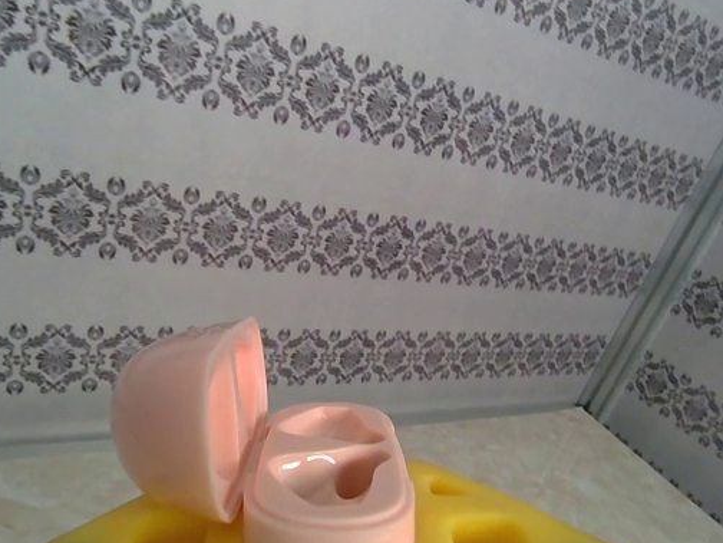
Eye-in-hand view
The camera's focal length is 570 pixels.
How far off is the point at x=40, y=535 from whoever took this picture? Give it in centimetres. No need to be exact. 39 centimetres.
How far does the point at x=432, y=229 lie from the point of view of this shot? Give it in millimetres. 598 millimetres.
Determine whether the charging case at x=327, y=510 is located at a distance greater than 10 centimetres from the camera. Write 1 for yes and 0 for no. 0
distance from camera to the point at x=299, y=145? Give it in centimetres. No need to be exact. 48 centimetres.
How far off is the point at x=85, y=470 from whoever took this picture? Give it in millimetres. 455 millimetres.
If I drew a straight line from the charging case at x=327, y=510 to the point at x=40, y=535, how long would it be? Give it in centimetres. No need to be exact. 43 centimetres.
